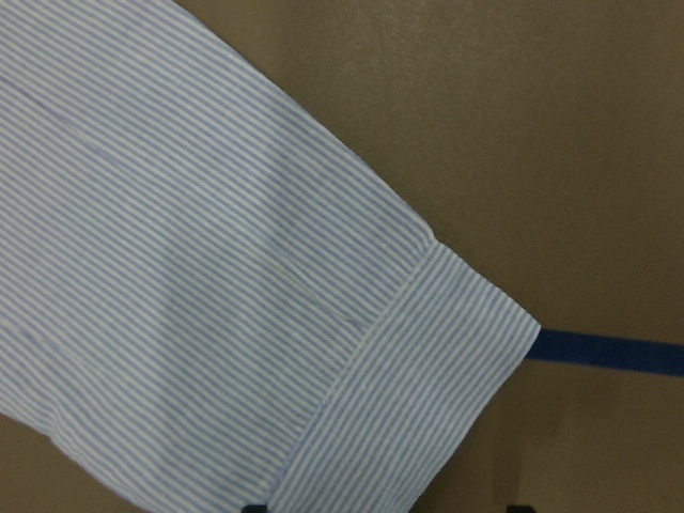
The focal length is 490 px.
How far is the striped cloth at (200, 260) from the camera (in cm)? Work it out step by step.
Actual span ~ 13.5 cm
Edge pixels: (58, 446), (310, 118)
Apparent span = sqrt((310 - 58)**2 + (446 - 118)**2) = 414 px
Depth = focal length * actual span / apparent span = 490 * 13.5 / 414 = 16.0 cm
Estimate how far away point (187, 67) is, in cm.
16.0
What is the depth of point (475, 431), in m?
0.159
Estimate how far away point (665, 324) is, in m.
0.155
